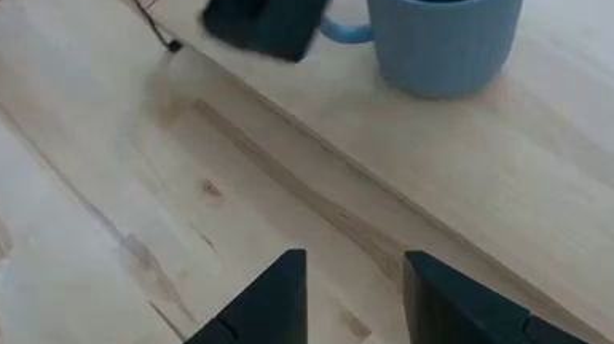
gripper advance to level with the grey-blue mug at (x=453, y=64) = 19 centimeters
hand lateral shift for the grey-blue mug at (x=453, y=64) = 6 centimeters right
